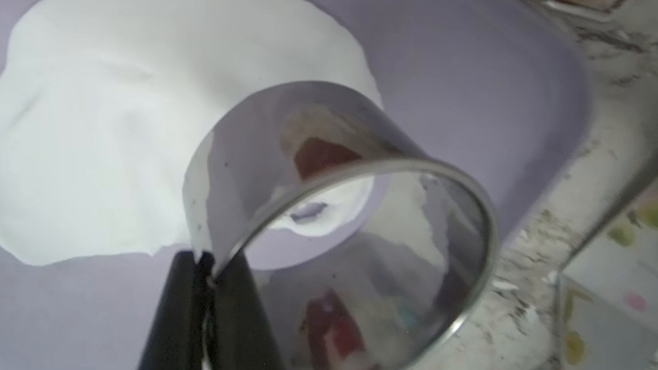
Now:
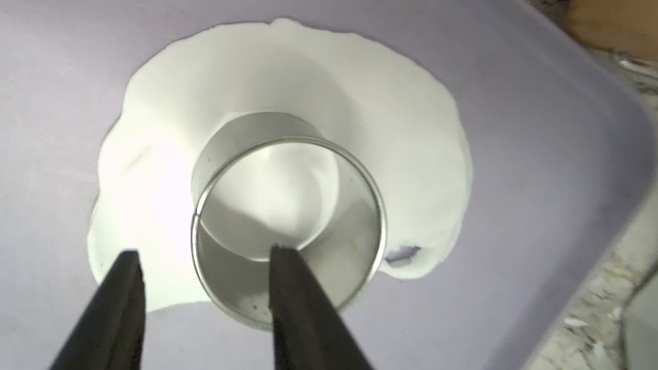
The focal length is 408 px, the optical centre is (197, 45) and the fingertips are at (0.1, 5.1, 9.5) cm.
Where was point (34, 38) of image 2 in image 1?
out of view
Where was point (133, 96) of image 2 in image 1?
[16, 46]
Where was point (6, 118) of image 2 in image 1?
out of view
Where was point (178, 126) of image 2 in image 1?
[64, 77]
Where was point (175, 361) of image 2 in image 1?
[77, 312]
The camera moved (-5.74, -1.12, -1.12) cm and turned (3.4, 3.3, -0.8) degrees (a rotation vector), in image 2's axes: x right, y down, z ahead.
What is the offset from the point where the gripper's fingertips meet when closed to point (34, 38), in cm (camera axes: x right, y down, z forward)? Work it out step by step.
Same point in image 1: out of view, so can't triangulate
Depth by eye ~ 17.3 cm
Right of the camera = (x - centre x) * depth / focal length = (34 - 197) * 17.3 / 408 = -6.9 cm
Down from the camera = (y - centre y) * depth / focal length = (38 - 45) * 17.3 / 408 = -0.3 cm
From the fingertips = (right, down, depth) - fingertips = (-6.9, -0.3, 17.3) - (0.1, 5.1, 9.5) = (-7.0, -5.4, 7.8) cm
Between the fingers? no
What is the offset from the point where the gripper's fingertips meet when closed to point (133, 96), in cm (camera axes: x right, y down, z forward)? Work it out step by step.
Same point in image 1: (16, 46)
Lens distortion: small
Without the rotation = (16, 46) rotated by (-3.4, -3.3, 0.8) degrees = (-13, 68)
Disparity in x = -13 - 133 = -146 px
Pixels from centre = -13 - 197 = -210 px
Depth = (focal length * move right - pixels from centre * move ahead) / disparity = (408 * (-5.74) - (-210) * (-1.12)) / (-146) = (-2341.92 - 235.2) / (-146) = -2577.12 / (-146) = 17.7 cm
Right of the camera ~ -2.8 cm
Down from the camera ~ 2.0 cm
From the fingertips = (right, down, depth) - fingertips = (-2.8, 2.0, 17.7) - (0.1, 5.1, 9.5) = (-2.9, -3.1, 8.2) cm
Between the fingers? no
